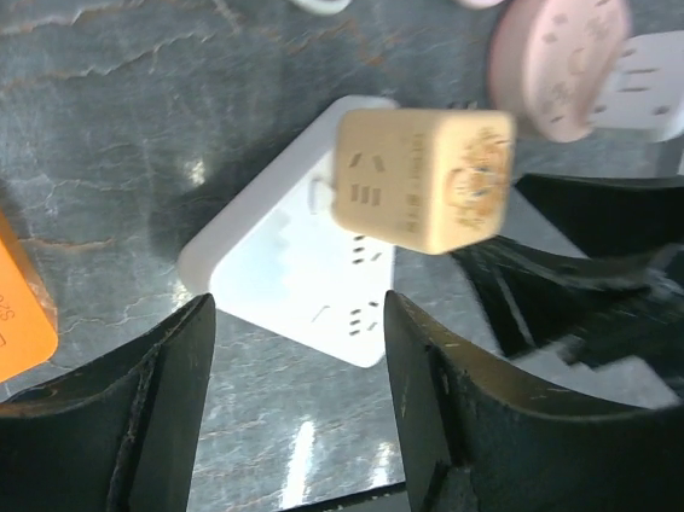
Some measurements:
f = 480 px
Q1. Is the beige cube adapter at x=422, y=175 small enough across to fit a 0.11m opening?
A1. Yes.

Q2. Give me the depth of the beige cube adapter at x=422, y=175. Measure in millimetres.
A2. ~180mm.

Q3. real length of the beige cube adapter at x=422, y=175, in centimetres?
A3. ~7.8cm.

